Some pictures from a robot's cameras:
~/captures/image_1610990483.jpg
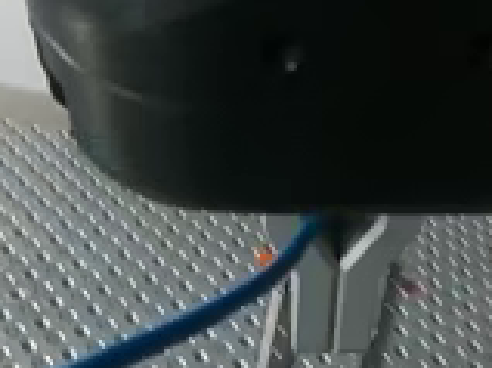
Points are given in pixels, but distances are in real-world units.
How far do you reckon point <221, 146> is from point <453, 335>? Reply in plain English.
The segment joining point <221, 146> and point <453, 335> has a length of 44.0 centimeters.
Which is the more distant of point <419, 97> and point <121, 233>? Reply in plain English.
Between point <419, 97> and point <121, 233>, the object deeper in the scene is point <121, 233>.
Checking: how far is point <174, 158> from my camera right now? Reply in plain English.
From the viewpoint of this photo, point <174, 158> is 9.3 centimeters away.
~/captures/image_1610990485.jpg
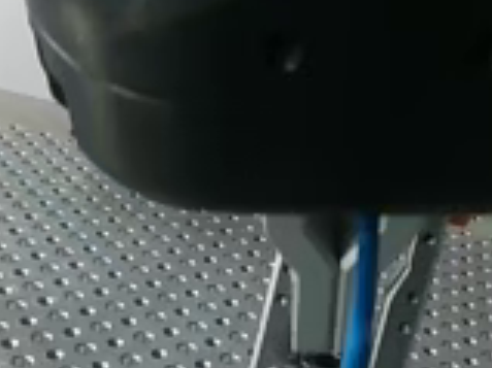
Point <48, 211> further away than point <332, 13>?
Yes.
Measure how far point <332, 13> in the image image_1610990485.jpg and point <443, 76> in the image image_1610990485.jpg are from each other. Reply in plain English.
The vector from point <332, 13> in the image image_1610990485.jpg to point <443, 76> in the image image_1610990485.jpg has a length of 1.2 centimeters.
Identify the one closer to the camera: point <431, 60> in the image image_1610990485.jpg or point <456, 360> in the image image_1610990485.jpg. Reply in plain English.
Checking point <431, 60> in the image image_1610990485.jpg against point <456, 360> in the image image_1610990485.jpg, the one with less depth is point <431, 60> in the image image_1610990485.jpg.
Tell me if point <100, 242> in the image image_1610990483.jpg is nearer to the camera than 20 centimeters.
No.
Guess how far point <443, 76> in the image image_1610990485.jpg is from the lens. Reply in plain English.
The depth of point <443, 76> in the image image_1610990485.jpg is 8.6 centimeters.
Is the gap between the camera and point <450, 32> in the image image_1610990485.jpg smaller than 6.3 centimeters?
No.
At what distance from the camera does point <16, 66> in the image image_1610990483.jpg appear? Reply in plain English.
The camera is separated from point <16, 66> in the image image_1610990483.jpg by 120.4 centimeters.
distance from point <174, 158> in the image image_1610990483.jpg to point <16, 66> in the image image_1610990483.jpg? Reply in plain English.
The Euclidean distance from point <174, 158> in the image image_1610990483.jpg to point <16, 66> in the image image_1610990483.jpg measures 115.4 centimeters.
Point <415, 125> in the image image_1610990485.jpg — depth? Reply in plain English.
Judging by eye, point <415, 125> in the image image_1610990485.jpg is 8.9 centimeters from the camera.
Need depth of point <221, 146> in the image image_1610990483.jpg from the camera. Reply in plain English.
Relative to the camera, point <221, 146> in the image image_1610990483.jpg sits at a depth of 9.1 centimeters.
